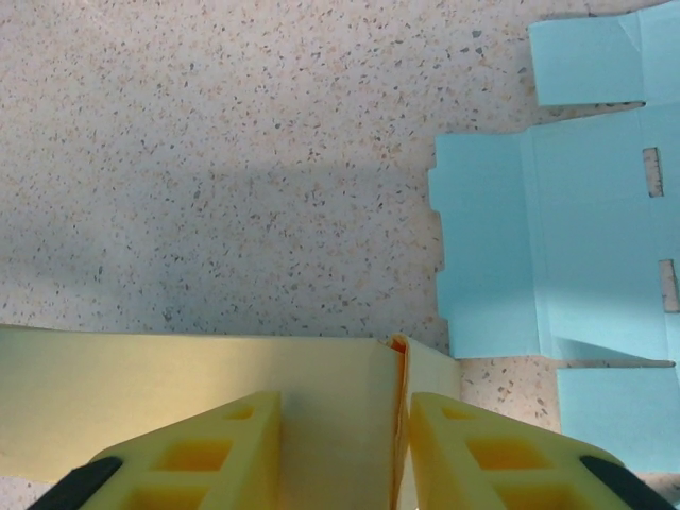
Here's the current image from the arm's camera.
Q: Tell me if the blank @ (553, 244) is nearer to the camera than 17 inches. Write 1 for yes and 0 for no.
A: 1
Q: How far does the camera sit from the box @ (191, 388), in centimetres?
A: 10.6 centimetres
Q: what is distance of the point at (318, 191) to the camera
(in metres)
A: 0.216 metres
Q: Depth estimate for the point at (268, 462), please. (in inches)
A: 3.0 inches
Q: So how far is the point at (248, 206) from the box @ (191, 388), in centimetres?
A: 14.0 centimetres
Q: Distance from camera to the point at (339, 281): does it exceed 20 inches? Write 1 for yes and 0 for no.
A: 0
